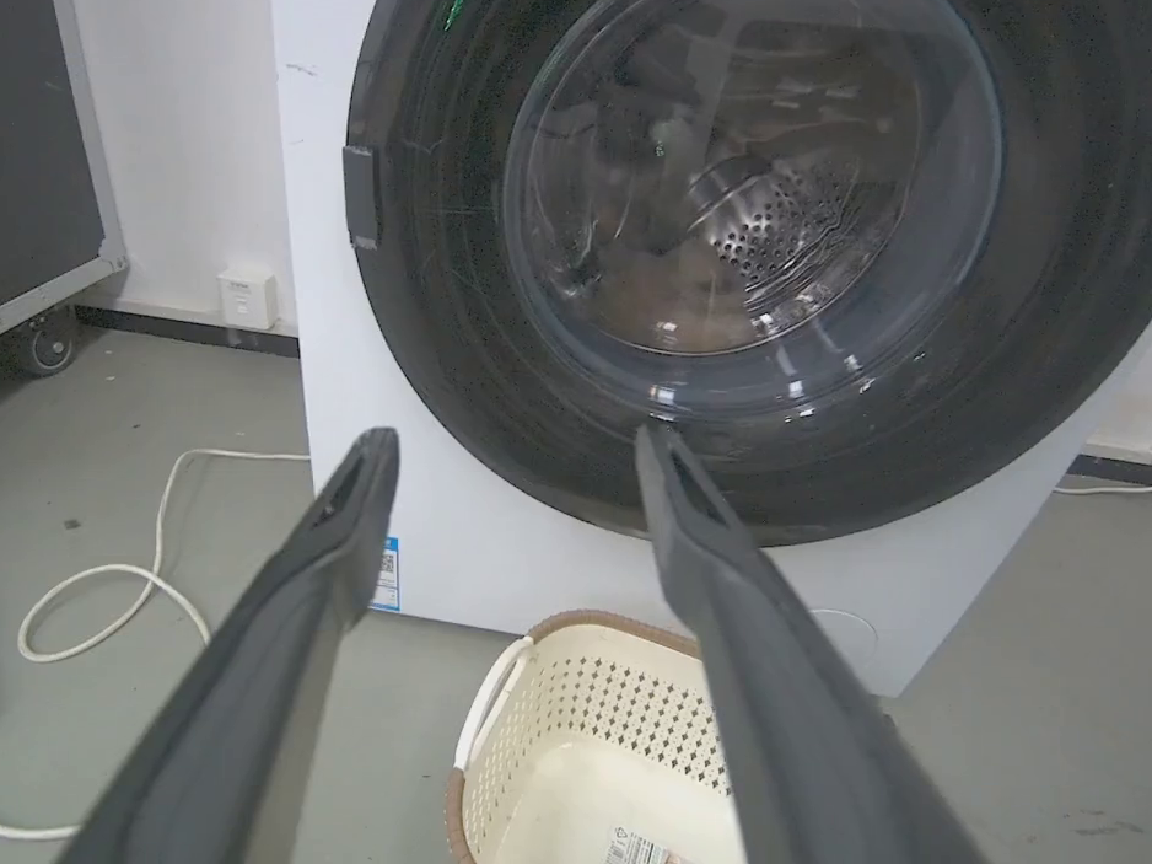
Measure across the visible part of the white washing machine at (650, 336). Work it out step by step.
Real size: about 56.0 cm
Endpoints: (301, 336), (1148, 336)
Size in the image = 1148 - 301 = 847 px
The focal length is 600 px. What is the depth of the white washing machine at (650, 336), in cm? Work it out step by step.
Depth = focal length * real size / size in the image = 600 * 56.0 / 847 = 39.7 cm
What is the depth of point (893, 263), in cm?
41.6
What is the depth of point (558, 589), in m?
0.58
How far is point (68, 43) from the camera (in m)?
0.88
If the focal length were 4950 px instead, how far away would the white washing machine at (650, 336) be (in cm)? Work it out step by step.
Depth = focal length * real size / size in the image = 4950 * 56.0 / 847 = 327.3 cm
